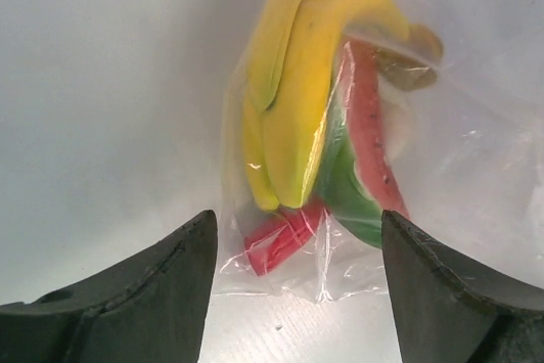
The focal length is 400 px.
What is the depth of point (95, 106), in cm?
21.2
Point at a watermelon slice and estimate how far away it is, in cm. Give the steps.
Location: (357, 184)
Edges: (336, 78), (371, 244)
Size in the image = √((371 − 336)² + (244 − 78)²) = 170 px
Actual size ≈ 9.8 cm
Distance from the camera = focal length × actual size ÷ size in the image = 400 × 9.8 ÷ 170 = 23.1 cm
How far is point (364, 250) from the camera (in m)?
0.283
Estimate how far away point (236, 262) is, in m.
0.236
